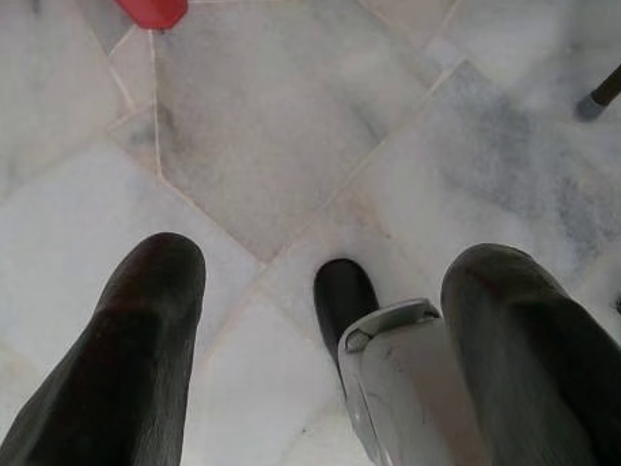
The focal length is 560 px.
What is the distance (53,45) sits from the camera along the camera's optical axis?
684 millimetres

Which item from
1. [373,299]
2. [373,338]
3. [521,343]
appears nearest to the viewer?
[521,343]

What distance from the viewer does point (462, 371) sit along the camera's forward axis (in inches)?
4.00

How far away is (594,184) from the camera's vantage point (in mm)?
656

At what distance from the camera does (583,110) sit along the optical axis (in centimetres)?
66.0

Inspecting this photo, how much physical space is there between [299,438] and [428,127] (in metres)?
0.399

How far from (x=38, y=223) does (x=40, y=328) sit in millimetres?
131

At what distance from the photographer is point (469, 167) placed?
66.2 centimetres

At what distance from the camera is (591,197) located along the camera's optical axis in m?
0.655

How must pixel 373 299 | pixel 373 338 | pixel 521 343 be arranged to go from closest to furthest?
1. pixel 521 343
2. pixel 373 338
3. pixel 373 299

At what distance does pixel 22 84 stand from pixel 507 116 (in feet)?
1.949

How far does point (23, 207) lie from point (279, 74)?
0.358m

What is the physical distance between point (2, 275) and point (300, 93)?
17.13 inches

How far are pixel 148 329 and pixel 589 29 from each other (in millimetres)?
731

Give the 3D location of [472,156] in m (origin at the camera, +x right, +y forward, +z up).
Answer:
(0.188, 0.662, 0.088)

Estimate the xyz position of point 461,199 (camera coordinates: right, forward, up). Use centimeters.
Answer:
(17.5, 66.0, 3.9)

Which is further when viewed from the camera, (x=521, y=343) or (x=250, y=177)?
(x=250, y=177)

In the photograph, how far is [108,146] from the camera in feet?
2.217

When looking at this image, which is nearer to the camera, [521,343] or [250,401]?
[521,343]

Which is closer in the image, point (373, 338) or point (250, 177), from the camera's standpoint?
point (373, 338)

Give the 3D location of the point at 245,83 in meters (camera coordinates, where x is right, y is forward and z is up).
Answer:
(-0.080, 0.674, 0.180)

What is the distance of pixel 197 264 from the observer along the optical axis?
102mm

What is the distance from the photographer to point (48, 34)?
68.5 cm
